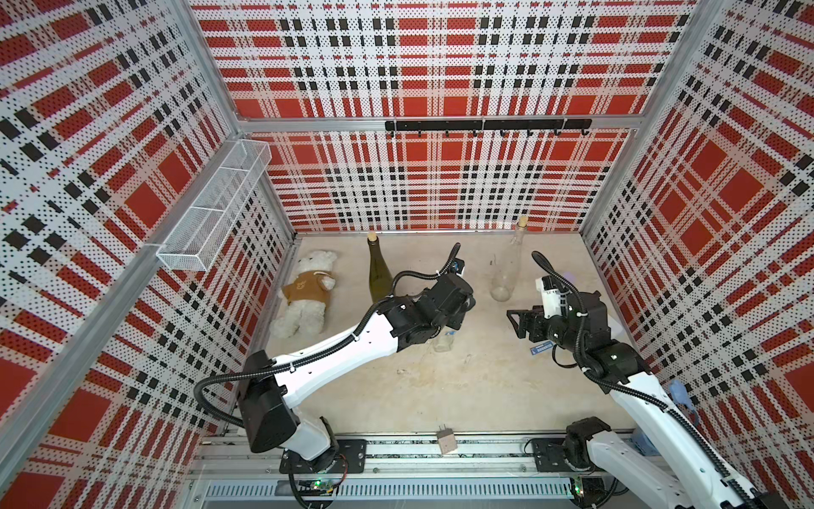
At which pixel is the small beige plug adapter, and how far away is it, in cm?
(447, 442), 75.3 cm
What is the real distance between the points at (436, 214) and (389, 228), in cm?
20.6
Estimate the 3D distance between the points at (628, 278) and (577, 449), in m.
0.615
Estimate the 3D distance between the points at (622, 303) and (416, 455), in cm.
82.6
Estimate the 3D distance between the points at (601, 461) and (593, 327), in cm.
27.8
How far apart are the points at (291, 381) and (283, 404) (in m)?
0.031
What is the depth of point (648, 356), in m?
0.938
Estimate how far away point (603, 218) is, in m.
1.163
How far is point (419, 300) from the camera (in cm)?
56.6
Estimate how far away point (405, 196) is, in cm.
116.2
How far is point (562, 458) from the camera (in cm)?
74.0
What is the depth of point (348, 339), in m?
0.467
